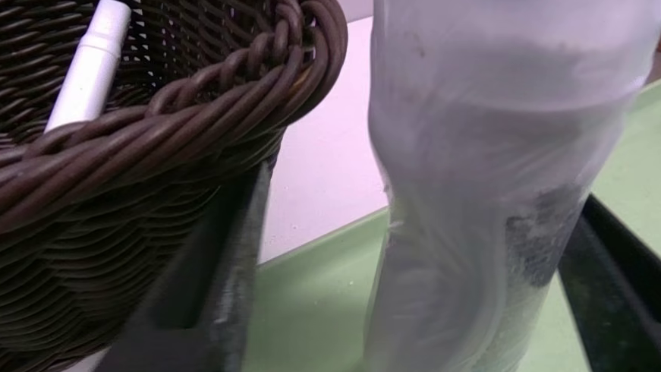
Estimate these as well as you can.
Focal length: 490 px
d_depth(pixel (363,157), pixel (532,178)):
16.3 centimetres
est. distance the bottle at (491,222) to pixel (483,292):
1.9 centimetres
distant one of pixel (286,265), the bottle at (491,222):
Pixel (286,265)
